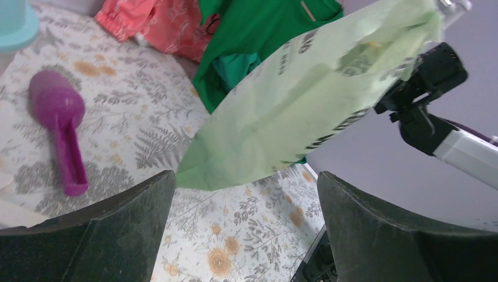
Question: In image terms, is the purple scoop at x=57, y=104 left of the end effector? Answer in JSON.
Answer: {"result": true}

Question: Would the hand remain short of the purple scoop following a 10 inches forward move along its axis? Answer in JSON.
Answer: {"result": false}

